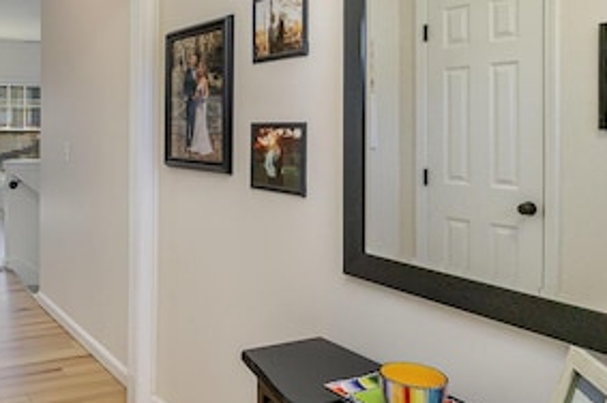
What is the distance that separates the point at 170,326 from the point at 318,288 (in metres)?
1.09

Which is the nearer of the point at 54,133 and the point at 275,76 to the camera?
the point at 275,76

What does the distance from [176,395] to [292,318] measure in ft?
3.25

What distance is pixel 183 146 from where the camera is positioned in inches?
105

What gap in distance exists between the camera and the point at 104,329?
11.5 feet

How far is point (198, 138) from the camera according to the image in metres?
2.55

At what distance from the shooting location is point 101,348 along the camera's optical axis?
11.6 ft

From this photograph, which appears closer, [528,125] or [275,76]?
[528,125]

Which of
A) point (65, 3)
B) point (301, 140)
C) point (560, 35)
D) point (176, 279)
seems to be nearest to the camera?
point (560, 35)

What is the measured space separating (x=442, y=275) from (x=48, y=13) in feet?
11.8

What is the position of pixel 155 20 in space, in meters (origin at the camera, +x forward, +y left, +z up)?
(2.80, 0.68, 0.84)

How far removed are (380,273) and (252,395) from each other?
846mm

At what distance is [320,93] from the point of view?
1.98 meters

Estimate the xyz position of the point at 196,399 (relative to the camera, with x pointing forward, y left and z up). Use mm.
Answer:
(2717, 462, -810)

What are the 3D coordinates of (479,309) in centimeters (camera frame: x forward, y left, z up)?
(157, -37, -23)

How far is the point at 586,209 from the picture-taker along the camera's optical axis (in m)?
1.37

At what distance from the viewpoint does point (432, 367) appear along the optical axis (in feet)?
5.60

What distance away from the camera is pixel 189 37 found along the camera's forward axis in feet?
8.34

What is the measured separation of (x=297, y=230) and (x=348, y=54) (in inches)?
23.8

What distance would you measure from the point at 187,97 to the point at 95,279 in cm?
153

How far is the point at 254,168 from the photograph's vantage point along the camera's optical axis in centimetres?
226

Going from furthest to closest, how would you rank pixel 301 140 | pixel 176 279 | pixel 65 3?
pixel 65 3 > pixel 176 279 > pixel 301 140
